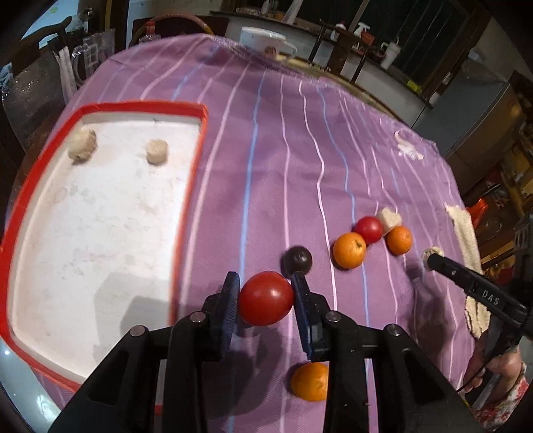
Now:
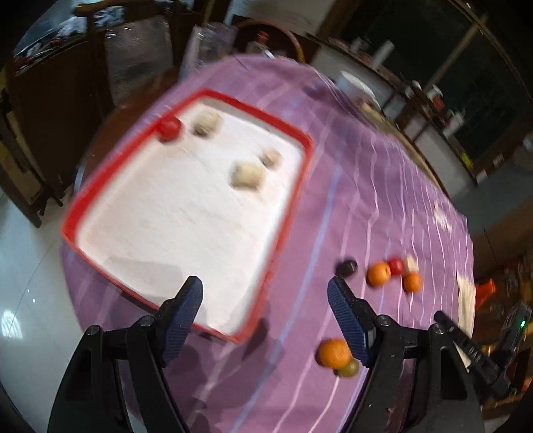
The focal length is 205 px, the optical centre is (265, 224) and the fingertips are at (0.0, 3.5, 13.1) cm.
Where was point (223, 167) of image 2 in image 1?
[105, 189]
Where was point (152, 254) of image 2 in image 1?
[60, 326]
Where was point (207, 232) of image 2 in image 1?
[98, 282]
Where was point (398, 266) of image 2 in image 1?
[374, 227]
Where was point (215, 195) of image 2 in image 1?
[99, 229]
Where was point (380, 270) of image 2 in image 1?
[347, 245]
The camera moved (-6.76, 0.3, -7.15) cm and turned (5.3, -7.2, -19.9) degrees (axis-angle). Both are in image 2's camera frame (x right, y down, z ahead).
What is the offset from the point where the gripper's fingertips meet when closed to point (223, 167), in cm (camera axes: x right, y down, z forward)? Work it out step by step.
Same point in image 1: (105, 189)
Lens distortion: too large to triangulate
Depth by eye ~ 24.8 cm
Right of the camera ~ -5.3 cm
Down from the camera ~ -7.2 cm
Offset = (right, down, depth) - fingertips = (-5.3, -7.2, 24.8) - (0.0, 3.5, 13.1) = (-5.3, -10.7, 11.7) cm
Between the fingers? no
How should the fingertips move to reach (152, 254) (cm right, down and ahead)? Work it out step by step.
Same point in image 1: (60, 326)
Lens distortion: too large to triangulate
Depth by eye ~ 17.3 cm
Right of the camera ~ -10.8 cm
Down from the camera ~ 2.9 cm
Offset = (right, down, depth) - fingertips = (-10.8, 2.9, 17.3) - (0.0, 3.5, 13.1) = (-10.8, -0.6, 4.2) cm
Between the fingers? no
